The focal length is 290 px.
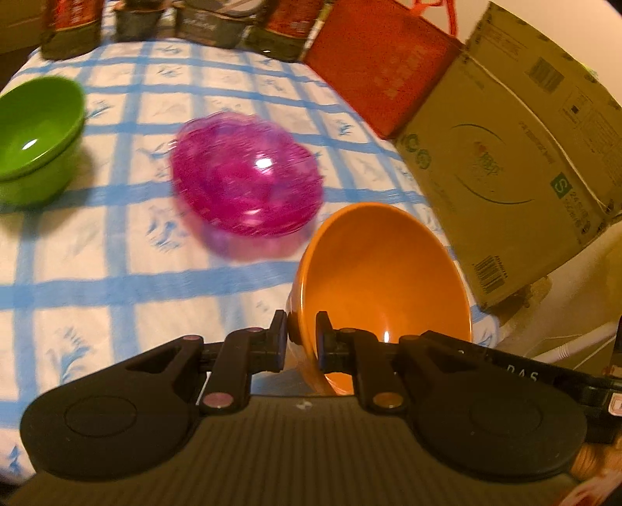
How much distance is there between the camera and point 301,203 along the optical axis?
13.06 inches

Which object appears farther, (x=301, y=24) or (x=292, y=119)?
(x=301, y=24)

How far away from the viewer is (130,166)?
11.78 inches

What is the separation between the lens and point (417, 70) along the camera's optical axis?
458 millimetres

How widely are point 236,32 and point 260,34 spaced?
0.244 ft

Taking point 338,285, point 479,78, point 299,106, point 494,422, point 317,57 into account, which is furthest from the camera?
point 317,57

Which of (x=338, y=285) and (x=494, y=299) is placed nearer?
(x=338, y=285)

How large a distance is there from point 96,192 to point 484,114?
577mm

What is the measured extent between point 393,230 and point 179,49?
0.601m

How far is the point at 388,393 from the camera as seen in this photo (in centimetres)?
6.2

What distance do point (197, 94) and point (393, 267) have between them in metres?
0.421

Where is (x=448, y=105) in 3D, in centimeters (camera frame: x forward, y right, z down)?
(45.1, 27.3, -26.5)

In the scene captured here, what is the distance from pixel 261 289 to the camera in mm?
297

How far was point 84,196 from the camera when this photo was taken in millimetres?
255

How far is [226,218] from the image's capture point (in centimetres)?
28.3

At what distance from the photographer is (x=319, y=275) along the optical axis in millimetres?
198

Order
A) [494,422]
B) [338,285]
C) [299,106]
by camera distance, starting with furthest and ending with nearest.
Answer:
[299,106]
[338,285]
[494,422]

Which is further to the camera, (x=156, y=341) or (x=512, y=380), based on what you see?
(x=156, y=341)

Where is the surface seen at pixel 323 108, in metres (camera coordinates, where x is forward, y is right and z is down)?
(0.548, 0.041, -0.283)

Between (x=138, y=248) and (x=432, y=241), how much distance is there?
0.883ft

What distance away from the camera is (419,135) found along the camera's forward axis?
530 millimetres

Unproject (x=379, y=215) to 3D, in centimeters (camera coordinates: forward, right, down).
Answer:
(19.6, 5.2, -2.1)

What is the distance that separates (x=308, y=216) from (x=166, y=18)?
2.454 ft
